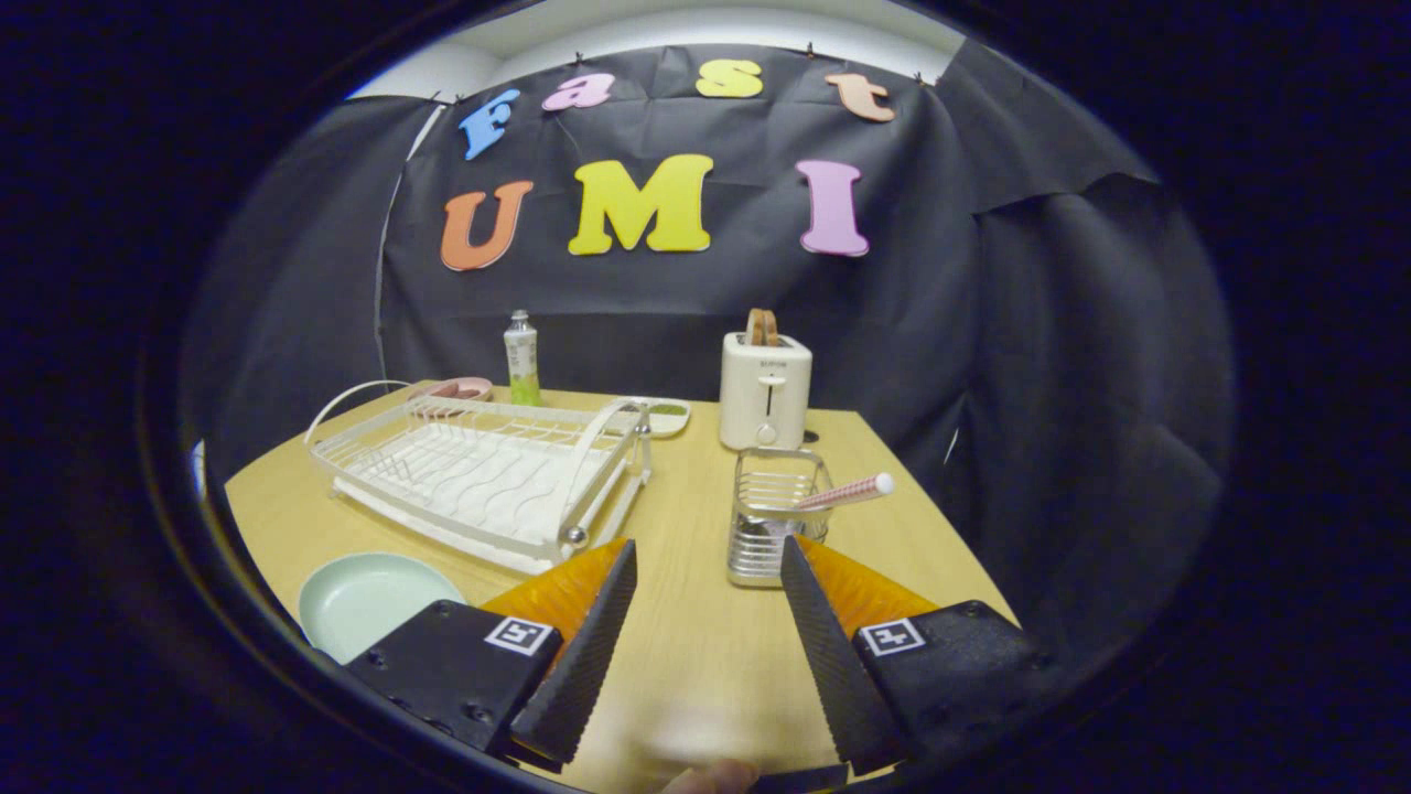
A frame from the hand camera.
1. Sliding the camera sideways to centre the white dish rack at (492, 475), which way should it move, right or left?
left
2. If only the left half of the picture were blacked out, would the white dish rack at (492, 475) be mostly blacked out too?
yes
